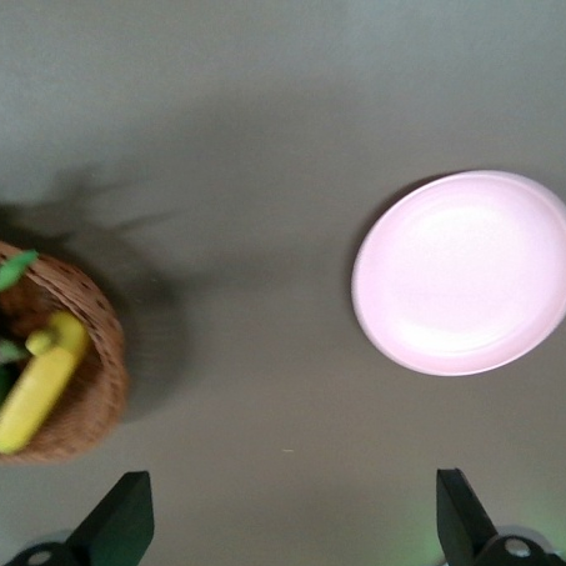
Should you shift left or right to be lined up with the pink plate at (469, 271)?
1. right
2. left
1. right
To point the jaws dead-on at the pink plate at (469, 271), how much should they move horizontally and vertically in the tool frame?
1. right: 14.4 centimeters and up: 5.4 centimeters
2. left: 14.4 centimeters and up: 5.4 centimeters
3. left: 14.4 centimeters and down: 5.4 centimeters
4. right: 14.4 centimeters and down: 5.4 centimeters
1. right: 14.4 centimeters and up: 5.4 centimeters
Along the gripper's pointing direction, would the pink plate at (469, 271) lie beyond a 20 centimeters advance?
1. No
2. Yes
2. Yes
